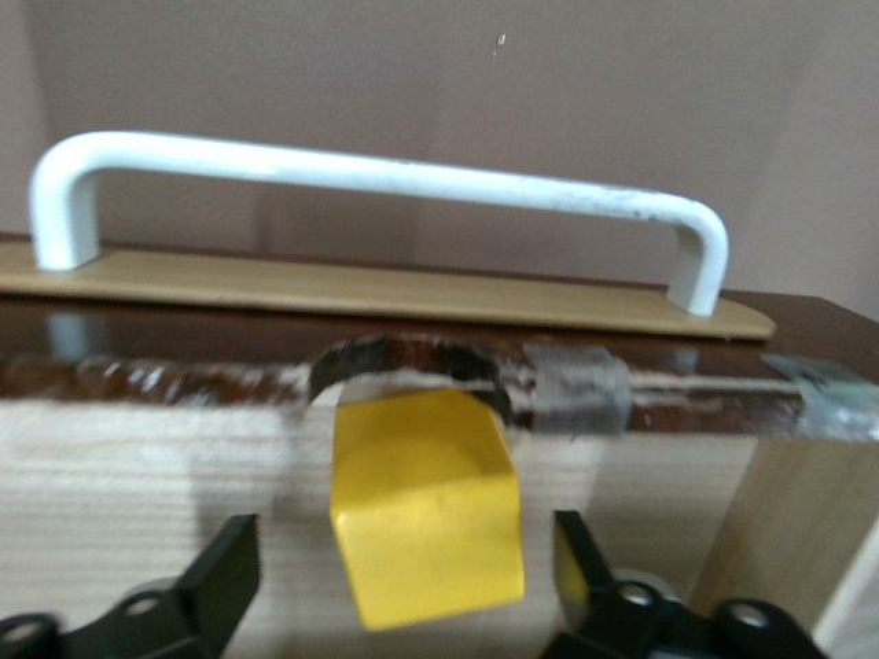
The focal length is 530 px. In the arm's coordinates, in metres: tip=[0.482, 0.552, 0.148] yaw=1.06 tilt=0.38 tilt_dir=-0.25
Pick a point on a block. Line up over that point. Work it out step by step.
Block: pixel (429, 500)
Going straight down, the gripper lands at: (407, 525)
Error right in the image ≈ 0.005 m
Error up in the image ≈ 0.028 m
Image right, in the arm's axes = (cos(yaw), sin(yaw)) = (cos(1.06), sin(1.06)) = (0.489, 0.872)
Image up, in the arm's axes = (-sin(yaw), cos(yaw)) = (-0.872, 0.489)
Move = error right · image right + error up · image up = 0.005 · (0.489, 0.872) + 0.028 · (-0.872, 0.489) = (-0.022, 0.018) m
Goal = tip + move = (0.482, 0.552) + (-0.022, 0.018) = (0.460, 0.570) m
Distance to move = √((-0.022)² + 0.018²) = 0.028 m
Lined up before the move (within 0.02 m)? 0.028 ≥ 0.02, so no
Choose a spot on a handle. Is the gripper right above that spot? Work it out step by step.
Handle: pixel (385, 172)
Going straight down, the gripper lands at: (407, 525)
Error right in the image ≈ -0.001 m
Error up in the image ≈ 0.106 m
Image right, in the arm's axes = (cos(yaw), sin(yaw)) = (cos(1.06), sin(1.06)) = (0.489, 0.872)
Image up, in the arm's axes = (-sin(yaw), cos(yaw)) = (-0.872, 0.489)
Move = error right · image right + error up · image up = -0.001 · (0.489, 0.872) + 0.106 · (-0.872, 0.489) = (-0.093, 0.051) m
Goal = tip + move = (0.482, 0.552) + (-0.093, 0.051) = (0.389, 0.603) m
Distance to move = √((-0.093)² + 0.051²) = 0.106 m
Lined up (within 0.02 m)? 0.106 ≥ 0.02, so no
